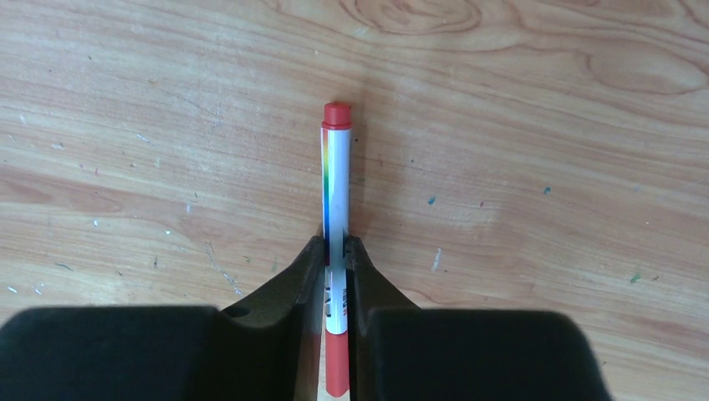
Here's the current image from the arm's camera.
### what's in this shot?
A dark two-fingered gripper is over a white marker with red ends on a wood-grain surface with small paint-like specks.

### Depth reading at the white-barrelled marker at <337, 175>? Tell me briefly.
About 12.9 cm.

### Estimate the distance that separates point <429, 200> and point <79, 36>. Tell me briefly.
About 13.5 cm apart.

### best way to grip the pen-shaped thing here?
Pinch it gently across the barrel

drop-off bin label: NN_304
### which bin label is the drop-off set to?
The drop-off bin label is NN_304.

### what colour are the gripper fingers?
Black

